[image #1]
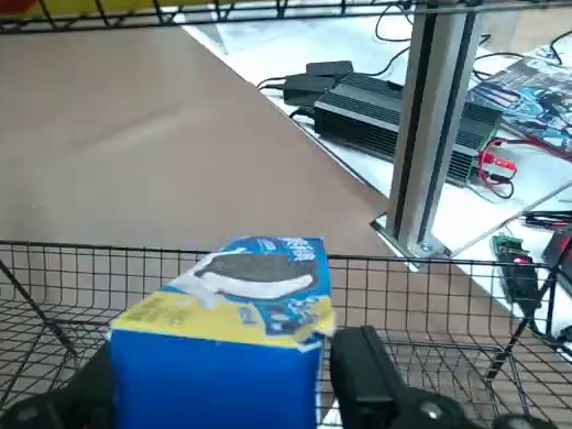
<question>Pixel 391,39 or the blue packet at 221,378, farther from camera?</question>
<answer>pixel 391,39</answer>
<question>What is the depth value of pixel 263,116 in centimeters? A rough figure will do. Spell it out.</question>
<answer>seventy-two centimetres</answer>
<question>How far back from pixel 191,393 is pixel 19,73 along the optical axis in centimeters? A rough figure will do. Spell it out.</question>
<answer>eighty-one centimetres</answer>
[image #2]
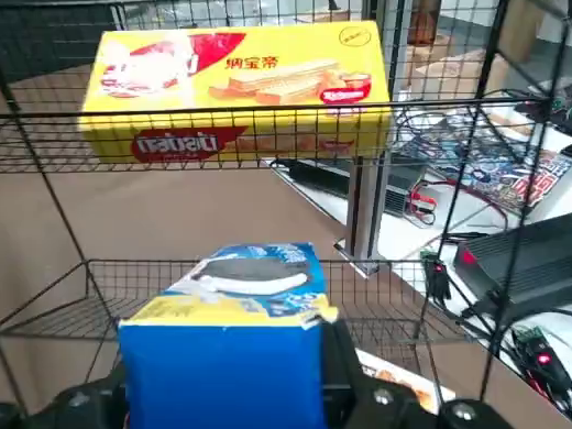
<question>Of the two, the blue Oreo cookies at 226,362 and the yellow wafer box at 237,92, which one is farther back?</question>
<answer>the yellow wafer box</answer>
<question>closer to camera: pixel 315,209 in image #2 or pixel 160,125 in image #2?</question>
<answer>pixel 160,125 in image #2</answer>
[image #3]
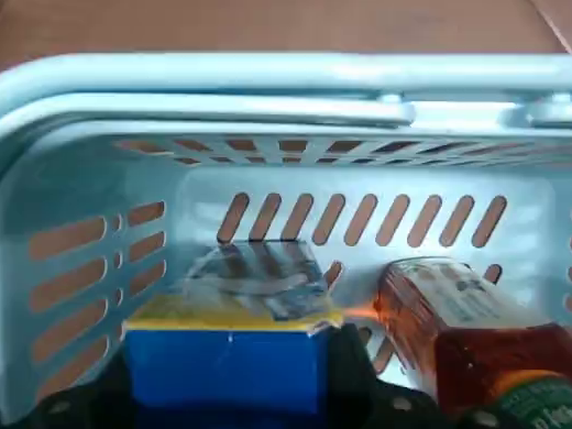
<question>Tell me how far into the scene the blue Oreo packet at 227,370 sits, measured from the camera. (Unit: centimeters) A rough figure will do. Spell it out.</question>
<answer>eleven centimetres</answer>
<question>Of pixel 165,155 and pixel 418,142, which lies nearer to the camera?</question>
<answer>pixel 418,142</answer>
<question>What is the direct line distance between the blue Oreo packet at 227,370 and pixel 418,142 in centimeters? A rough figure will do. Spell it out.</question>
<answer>ten centimetres</answer>
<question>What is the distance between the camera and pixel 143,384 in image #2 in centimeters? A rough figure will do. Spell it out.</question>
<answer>eleven centimetres</answer>
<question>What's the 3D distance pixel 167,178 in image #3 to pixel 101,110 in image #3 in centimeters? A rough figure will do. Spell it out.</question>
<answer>sixteen centimetres</answer>
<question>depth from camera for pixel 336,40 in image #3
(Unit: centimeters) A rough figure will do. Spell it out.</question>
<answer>twenty-eight centimetres</answer>
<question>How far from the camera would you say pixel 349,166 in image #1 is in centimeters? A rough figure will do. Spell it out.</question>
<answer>sixty-one centimetres</answer>
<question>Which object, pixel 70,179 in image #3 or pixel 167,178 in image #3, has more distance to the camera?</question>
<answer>pixel 167,178 in image #3</answer>
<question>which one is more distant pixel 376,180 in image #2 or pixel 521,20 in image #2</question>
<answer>pixel 521,20 in image #2</answer>
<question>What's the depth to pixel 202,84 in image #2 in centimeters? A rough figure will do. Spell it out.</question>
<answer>twenty-eight centimetres</answer>
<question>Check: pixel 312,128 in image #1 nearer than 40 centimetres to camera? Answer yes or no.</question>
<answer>no</answer>
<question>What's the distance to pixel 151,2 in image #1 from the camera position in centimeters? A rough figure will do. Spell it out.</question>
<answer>ten centimetres</answer>
